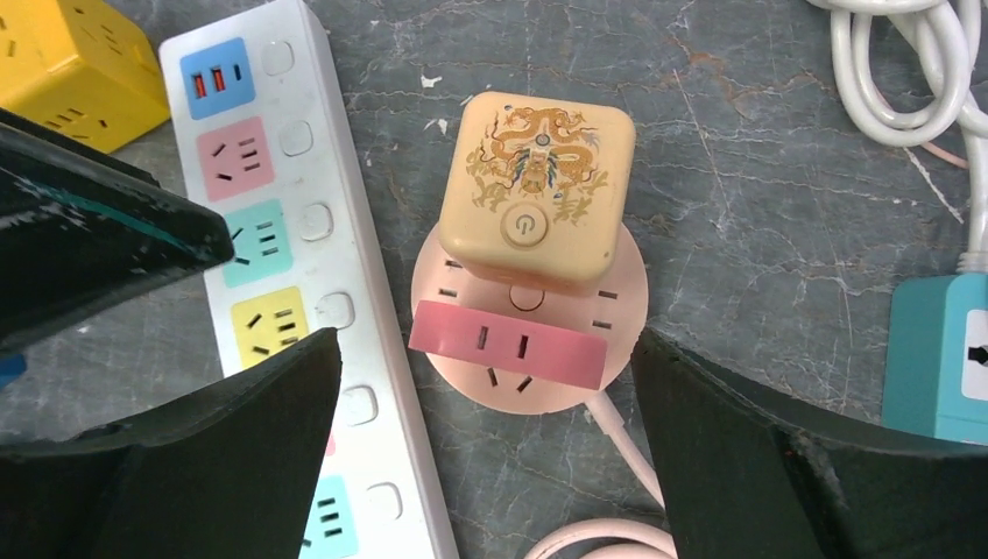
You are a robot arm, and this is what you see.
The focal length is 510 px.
Question: Quick check: fingertips to the teal strip near (938, 355), along the approach axis, how far?
Answer: 17 mm.

Question: Quick check: fingertips to the yellow cube near (70, 57), along the approach axis, how far?
Answer: 130 mm.

Question: Quick check: fingertips to the cream cube plug near (538, 185), along the approach axis, how far?
Answer: 40 mm.

Question: The flat pink plug near (514, 344) — depth?
Answer: 153 mm.

